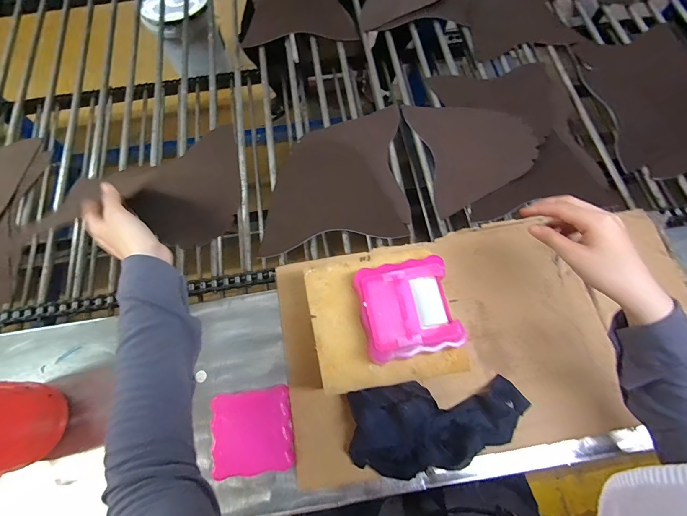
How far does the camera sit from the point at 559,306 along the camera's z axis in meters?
0.496

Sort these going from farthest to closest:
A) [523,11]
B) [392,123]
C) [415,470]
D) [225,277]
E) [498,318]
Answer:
[523,11] → [392,123] → [225,277] → [498,318] → [415,470]

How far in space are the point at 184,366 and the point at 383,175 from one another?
0.440 meters

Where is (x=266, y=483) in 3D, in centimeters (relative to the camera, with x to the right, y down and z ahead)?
(-10.3, 30.2, 44.1)

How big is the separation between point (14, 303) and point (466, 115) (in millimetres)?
862

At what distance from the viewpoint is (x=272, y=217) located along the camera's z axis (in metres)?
0.788

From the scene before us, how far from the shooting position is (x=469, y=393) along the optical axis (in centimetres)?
46.6

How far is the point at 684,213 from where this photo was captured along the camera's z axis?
567mm

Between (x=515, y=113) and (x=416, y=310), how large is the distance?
1.634 ft

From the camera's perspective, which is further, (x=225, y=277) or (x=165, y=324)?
(x=225, y=277)

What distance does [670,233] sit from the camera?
527 mm

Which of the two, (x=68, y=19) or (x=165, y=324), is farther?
(x=68, y=19)

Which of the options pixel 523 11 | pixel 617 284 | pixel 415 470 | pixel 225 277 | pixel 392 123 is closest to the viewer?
pixel 617 284

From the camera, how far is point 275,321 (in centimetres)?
51.8

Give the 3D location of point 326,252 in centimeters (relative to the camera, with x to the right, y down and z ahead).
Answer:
(-4.4, -1.4, 87.2)

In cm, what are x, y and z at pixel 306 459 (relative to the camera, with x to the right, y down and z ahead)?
(-5.0, 27.2, 44.7)

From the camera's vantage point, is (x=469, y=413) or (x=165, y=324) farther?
(x=469, y=413)

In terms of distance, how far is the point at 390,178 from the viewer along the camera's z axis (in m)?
0.603

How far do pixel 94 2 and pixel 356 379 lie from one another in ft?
3.428

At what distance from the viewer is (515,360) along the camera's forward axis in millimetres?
476

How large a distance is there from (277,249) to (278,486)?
499 mm

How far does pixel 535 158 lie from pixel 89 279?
80.5 cm

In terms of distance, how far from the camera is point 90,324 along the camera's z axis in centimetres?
52.3
